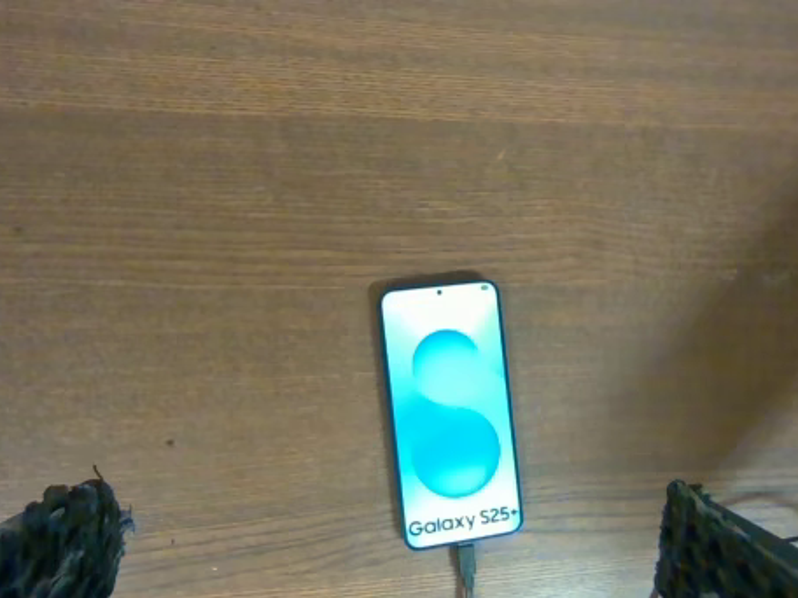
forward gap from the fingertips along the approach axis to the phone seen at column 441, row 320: 24 cm.
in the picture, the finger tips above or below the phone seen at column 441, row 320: Below.
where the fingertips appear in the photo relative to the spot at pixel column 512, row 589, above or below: Above.
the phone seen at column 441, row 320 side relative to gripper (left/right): Right.
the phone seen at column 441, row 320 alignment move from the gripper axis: Right: 2 cm, down: 8 cm.
